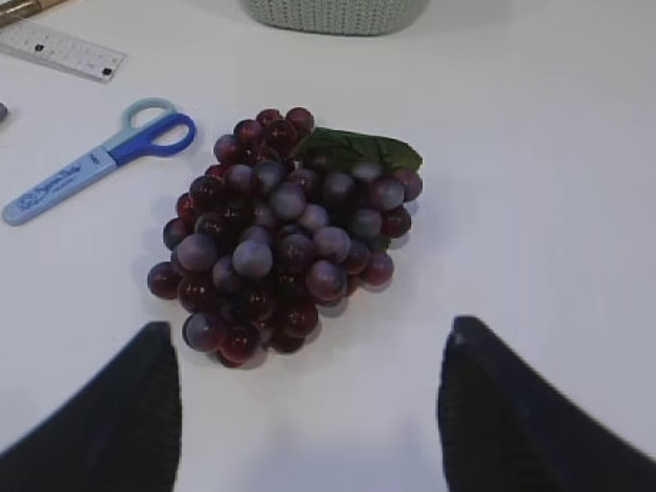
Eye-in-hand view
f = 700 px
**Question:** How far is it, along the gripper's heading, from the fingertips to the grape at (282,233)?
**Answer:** Approximately 201 millimetres.

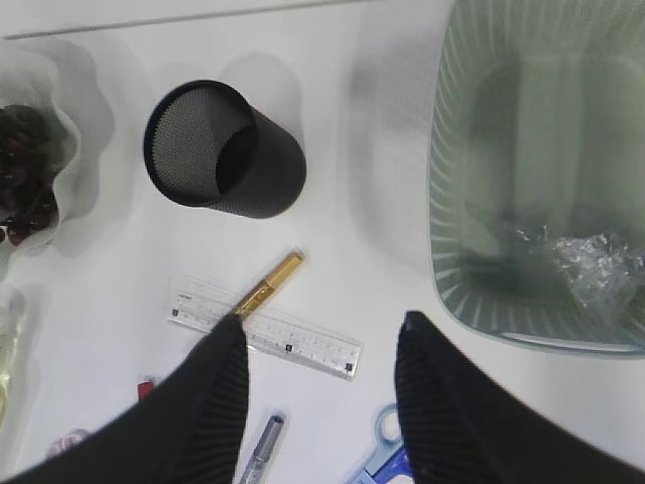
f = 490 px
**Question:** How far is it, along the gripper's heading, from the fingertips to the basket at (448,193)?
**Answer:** Approximately 222 millimetres.

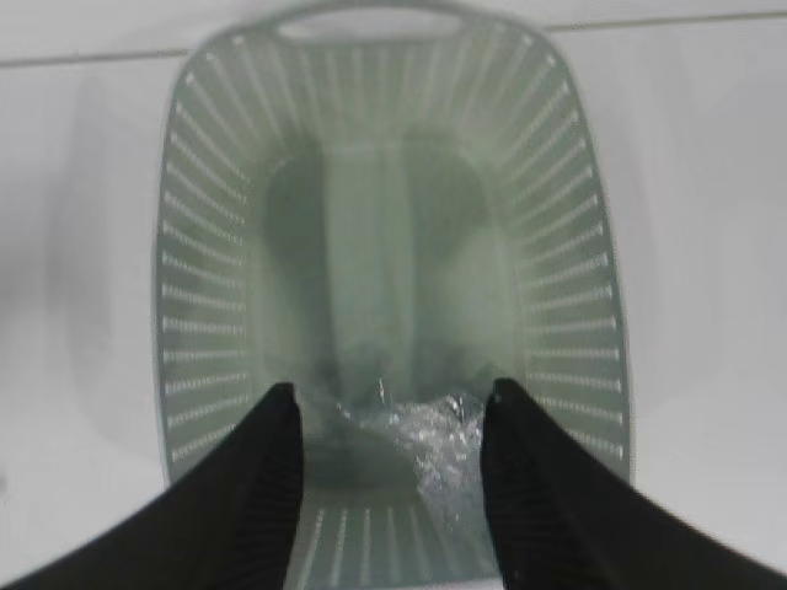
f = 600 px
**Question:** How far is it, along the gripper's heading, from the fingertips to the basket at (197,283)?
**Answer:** Approximately 114 millimetres.

